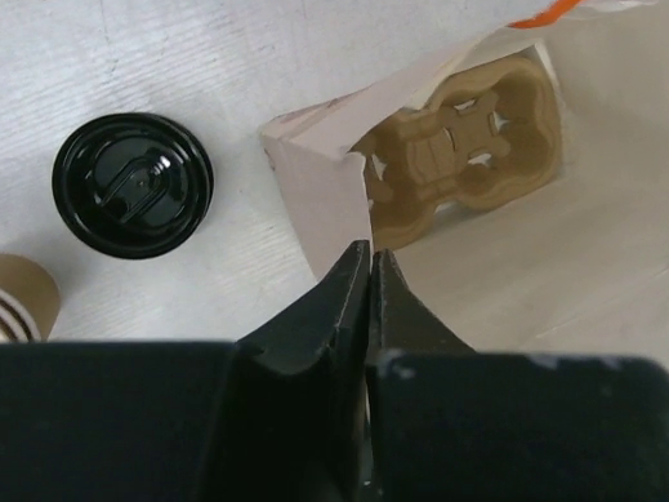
Is the brown cup carrier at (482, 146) within 20 inches of the gripper's fingertips in a straight line?
Yes.

Tell me the move, in the camera's own directions (left/right, up/down, forward/back), that brings the black lid at (132, 185) to where the brown cup carrier at (482, 146) is. Answer in inches.
9.2 inches right / 1.3 inches up / 3.0 inches forward.

